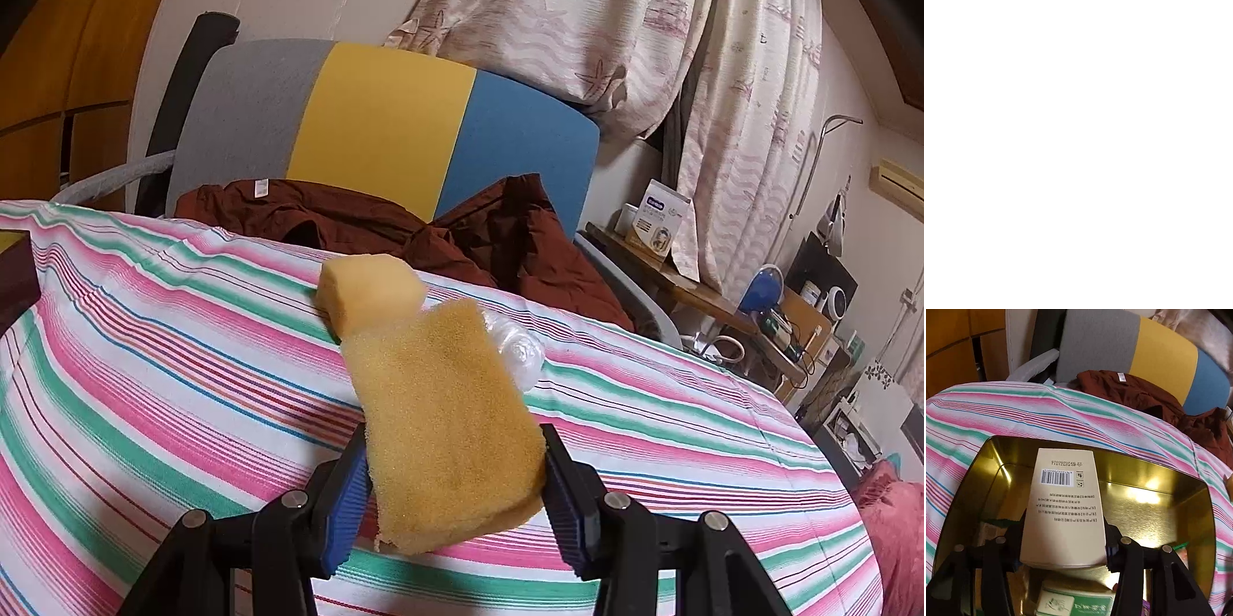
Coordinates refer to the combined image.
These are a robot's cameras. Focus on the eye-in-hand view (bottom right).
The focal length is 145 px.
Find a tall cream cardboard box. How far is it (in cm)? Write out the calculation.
Position in the image: (1063, 511)
Endpoints: (1027, 507), (1102, 509)
Size in the image = √((1102 - 1027)² + (509 - 507)²) = 75 px
Physical size ≈ 4.8 cm
Depth = focal length × physical size / size in the image = 145 × 4.8 / 75 = 9.3 cm
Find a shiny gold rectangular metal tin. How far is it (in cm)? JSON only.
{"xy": [1157, 511], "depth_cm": 15.1}
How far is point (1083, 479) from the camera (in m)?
0.105
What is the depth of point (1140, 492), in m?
0.163
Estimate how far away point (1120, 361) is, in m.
0.519
